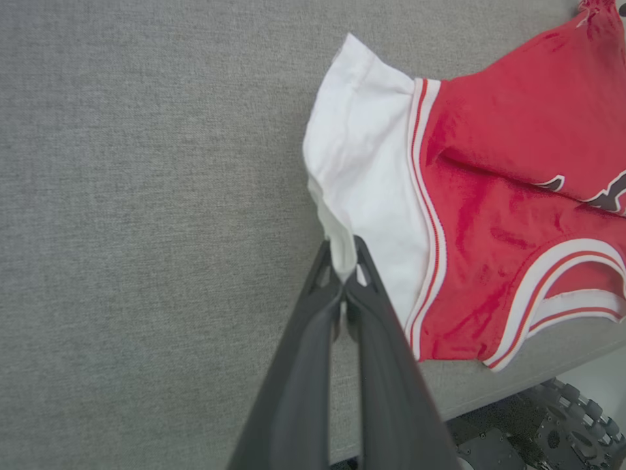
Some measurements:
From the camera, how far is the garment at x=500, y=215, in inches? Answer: 7.9 inches.
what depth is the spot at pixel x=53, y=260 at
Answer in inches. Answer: 5.6 inches.
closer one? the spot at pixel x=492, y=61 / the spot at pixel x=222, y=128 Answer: The spot at pixel x=222, y=128.
